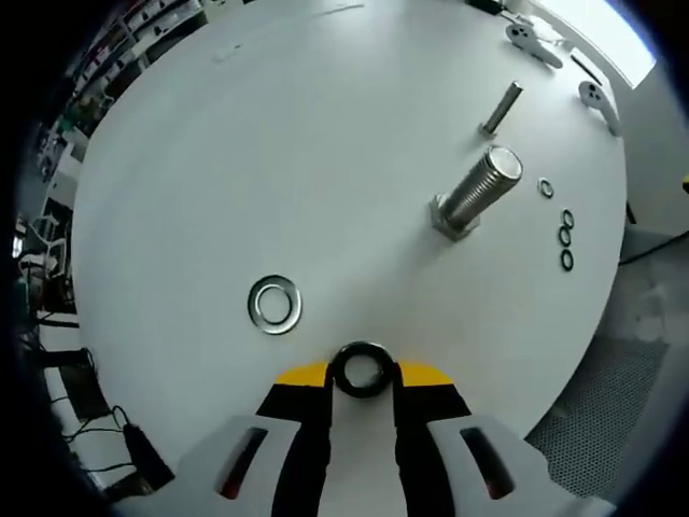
Work out how far the surface at (x=357, y=407) is from the smooth matt white table near (x=323, y=140). I need it in inches. Number only.
7.3
From the camera's point of view, is the upright threaded stud near (x=470, y=194) more than 3 inches away? (Y/N)
Y
distance camera the smooth matt white table near (x=323, y=140)
I need it in inches. Number only.
6.0
depth of the surface at (x=228, y=358)
I need it in inches. Number only.
5.0
please estimate depth for the bright silvery flat washer near (x=273, y=304)
I need it in inches. Number only.
5.2
Give me the depth of the dark washer near (x=362, y=368). I need it in inches. Number only.
4.9
